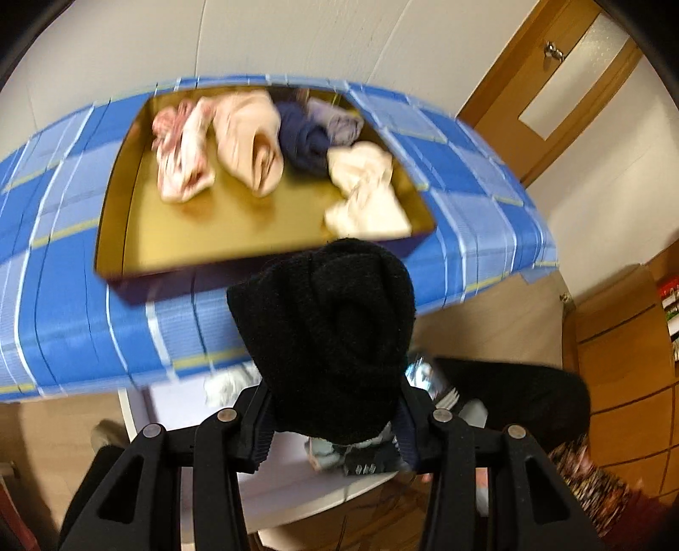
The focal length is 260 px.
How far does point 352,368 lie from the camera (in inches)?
3.17

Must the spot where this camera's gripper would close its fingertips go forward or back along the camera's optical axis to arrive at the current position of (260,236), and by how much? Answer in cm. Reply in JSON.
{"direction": "forward", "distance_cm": 13.2}

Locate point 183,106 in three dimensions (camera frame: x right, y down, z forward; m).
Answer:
(-0.196, -0.238, 0.226)

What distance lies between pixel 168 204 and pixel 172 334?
0.15m

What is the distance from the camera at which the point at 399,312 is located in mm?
89

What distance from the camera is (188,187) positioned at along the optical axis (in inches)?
9.28

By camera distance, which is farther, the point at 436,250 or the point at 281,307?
the point at 436,250

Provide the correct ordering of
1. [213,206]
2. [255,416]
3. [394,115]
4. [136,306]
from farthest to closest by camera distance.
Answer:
[394,115] → [213,206] → [136,306] → [255,416]

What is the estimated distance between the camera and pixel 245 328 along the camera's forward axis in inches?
3.28

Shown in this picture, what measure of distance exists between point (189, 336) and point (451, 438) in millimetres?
224

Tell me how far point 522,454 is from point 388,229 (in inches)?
9.56

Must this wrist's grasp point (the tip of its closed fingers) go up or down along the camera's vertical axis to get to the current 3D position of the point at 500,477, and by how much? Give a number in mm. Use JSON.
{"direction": "down", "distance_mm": 21}

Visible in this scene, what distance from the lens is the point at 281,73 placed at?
42.4cm

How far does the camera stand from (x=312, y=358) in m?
0.08

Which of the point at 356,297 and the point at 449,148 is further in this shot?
the point at 449,148

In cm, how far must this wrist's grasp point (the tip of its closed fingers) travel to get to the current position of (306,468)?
42.9

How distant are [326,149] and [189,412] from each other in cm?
50.3

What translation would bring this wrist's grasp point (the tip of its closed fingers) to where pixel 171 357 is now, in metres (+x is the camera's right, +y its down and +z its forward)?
(-0.155, 0.027, 0.075)

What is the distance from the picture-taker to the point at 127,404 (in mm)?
324

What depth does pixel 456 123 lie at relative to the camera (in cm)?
58.4

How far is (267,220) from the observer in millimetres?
273

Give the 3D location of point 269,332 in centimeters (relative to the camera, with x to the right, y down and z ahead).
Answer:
(-2.1, 1.3, 8.1)

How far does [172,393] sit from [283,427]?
1.509ft

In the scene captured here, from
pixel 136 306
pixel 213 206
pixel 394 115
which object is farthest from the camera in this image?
pixel 394 115

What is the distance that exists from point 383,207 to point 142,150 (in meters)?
0.34

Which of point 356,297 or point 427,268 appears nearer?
point 356,297

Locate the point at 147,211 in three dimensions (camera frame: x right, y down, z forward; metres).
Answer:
(-0.213, -0.091, 0.227)
